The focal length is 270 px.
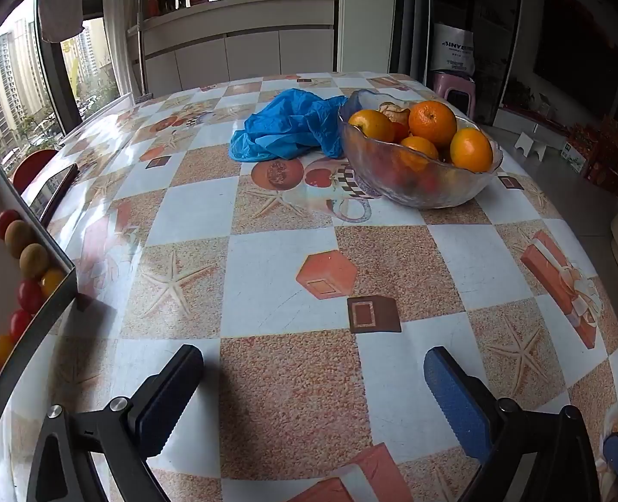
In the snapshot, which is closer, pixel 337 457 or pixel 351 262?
pixel 337 457

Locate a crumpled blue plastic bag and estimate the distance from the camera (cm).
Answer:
[287,128], 20.6 cm

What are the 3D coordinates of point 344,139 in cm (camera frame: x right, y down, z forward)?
(2.4, -7.6, 16.8)

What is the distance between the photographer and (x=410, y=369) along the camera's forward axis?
106mm

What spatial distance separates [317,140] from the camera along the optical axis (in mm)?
217

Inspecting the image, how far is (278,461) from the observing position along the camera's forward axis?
0.265 ft

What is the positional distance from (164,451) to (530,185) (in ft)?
1.166

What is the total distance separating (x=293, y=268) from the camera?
0.143 metres

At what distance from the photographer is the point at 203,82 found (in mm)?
1203

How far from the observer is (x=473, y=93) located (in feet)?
3.858

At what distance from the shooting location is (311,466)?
0.261ft

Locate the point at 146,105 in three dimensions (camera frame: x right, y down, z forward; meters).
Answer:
(-0.330, -0.305, 0.409)

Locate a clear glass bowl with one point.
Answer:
(422, 184)

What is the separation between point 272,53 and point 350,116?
137.5 cm

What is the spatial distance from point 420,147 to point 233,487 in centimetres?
22.1

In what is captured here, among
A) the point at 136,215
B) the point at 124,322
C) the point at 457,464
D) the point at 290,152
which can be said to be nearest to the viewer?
the point at 457,464

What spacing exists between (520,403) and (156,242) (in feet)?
0.783

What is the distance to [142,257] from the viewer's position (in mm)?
151

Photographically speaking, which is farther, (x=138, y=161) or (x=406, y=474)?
(x=138, y=161)
